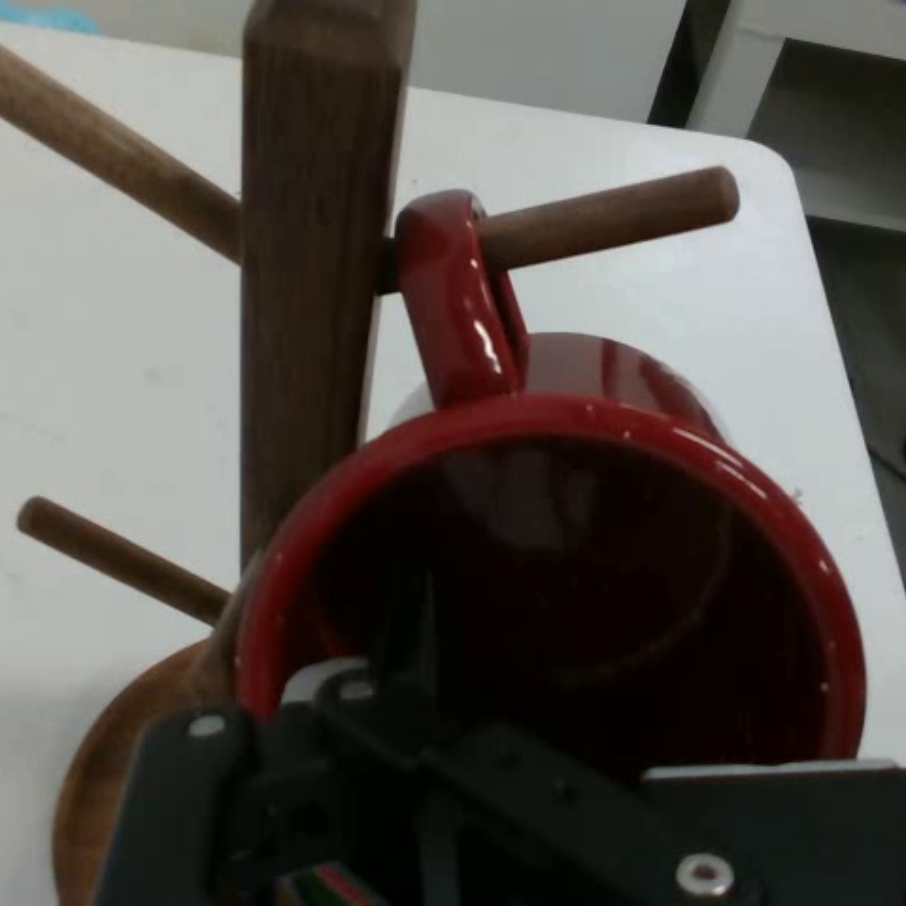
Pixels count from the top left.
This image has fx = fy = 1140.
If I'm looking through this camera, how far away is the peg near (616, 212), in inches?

7.1 inches

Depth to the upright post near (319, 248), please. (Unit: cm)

17.8 centimetres

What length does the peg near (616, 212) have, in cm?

4.1 centimetres

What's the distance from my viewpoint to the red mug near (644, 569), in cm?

24.7 centimetres

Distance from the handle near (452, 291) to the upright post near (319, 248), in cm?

2.2 centimetres

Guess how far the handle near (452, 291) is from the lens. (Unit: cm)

18.0 centimetres

